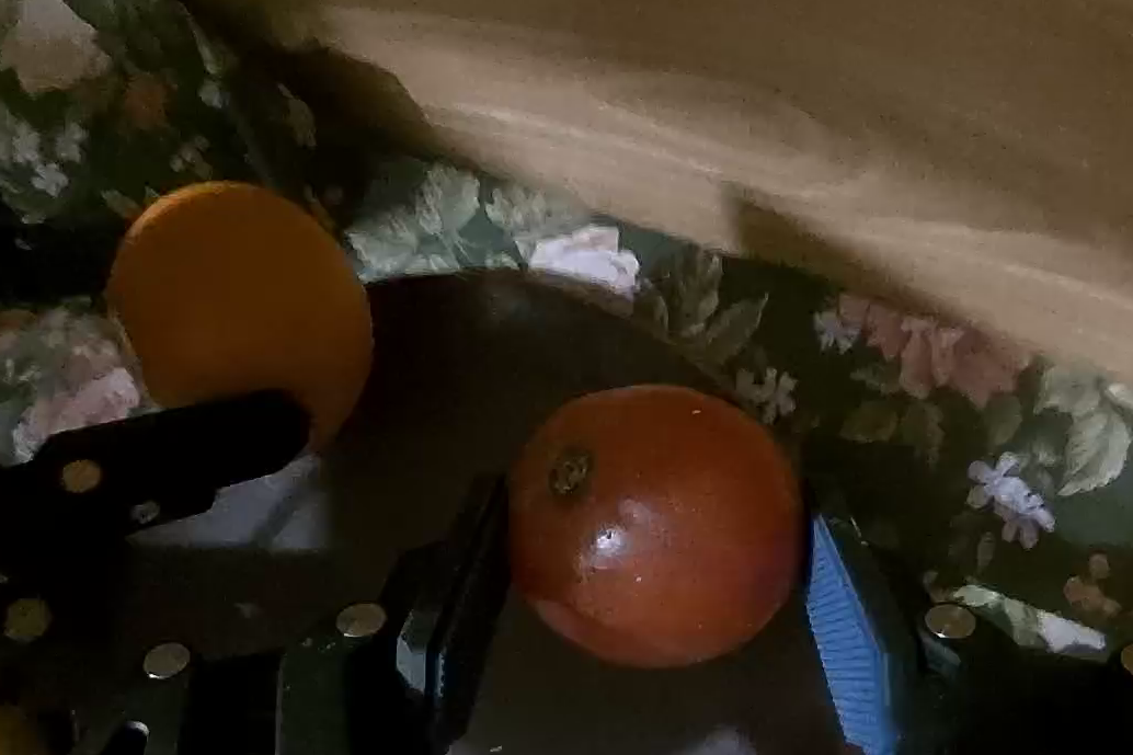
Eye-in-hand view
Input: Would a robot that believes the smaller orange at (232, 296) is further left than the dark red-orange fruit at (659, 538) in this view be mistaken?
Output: no
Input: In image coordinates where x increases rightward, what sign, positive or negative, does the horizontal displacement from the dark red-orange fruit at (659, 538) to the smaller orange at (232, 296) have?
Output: negative
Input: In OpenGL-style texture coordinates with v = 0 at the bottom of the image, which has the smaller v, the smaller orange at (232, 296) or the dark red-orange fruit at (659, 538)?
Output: the dark red-orange fruit
